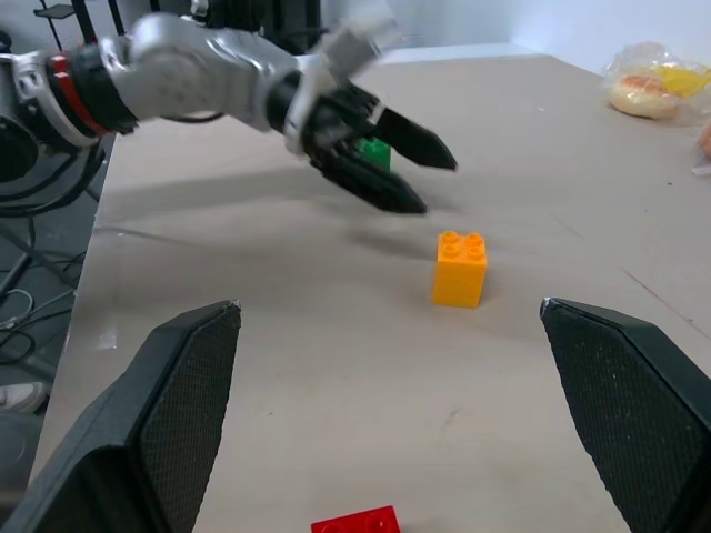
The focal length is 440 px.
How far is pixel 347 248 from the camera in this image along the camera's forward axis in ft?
1.11

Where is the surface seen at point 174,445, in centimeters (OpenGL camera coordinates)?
(-2.6, -2.7, -6.6)

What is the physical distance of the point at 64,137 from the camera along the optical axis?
0.30 metres

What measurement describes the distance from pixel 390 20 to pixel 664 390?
0.28 metres

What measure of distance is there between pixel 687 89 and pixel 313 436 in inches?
25.53

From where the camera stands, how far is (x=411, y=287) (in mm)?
304

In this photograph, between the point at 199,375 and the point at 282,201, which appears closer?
the point at 199,375

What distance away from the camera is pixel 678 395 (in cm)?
6.3

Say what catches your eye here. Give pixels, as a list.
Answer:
- green cube [373,152]
- red cube [358,520]

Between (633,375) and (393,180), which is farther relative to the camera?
(393,180)

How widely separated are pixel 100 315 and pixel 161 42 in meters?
0.18

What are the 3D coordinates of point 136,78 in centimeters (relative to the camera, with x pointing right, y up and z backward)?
(-14.3, 12.7, -29.1)

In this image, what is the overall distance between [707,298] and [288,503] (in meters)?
0.31

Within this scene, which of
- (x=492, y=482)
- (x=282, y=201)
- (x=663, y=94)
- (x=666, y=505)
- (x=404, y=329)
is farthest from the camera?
(x=663, y=94)

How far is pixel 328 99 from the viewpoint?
0.30 metres

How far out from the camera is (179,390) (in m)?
0.07

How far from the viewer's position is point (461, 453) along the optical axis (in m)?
0.21

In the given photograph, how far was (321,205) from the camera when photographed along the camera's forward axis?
1.258 feet
